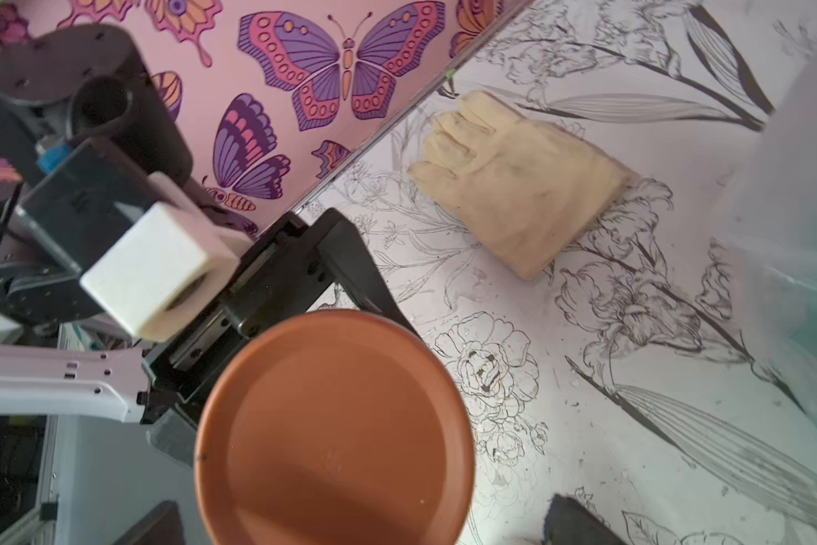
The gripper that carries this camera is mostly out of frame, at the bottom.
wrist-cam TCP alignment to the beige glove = Right by 16.7 centimeters / up by 2.5 centimeters.
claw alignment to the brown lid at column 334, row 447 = Left by 0.9 centimeters / up by 0.7 centimeters.
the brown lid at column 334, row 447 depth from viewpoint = 10.8 centimeters.
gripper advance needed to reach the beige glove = 36.7 centimeters.
